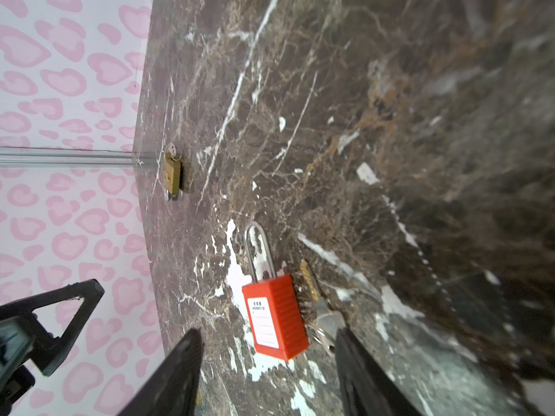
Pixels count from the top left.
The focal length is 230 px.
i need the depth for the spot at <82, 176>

About 64.2 centimeters

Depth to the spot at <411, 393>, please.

About 10.5 centimeters

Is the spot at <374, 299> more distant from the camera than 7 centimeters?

Yes

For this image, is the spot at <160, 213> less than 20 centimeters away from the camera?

No

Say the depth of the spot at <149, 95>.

About 43.2 centimeters

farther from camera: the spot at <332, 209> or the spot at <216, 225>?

The spot at <216, 225>

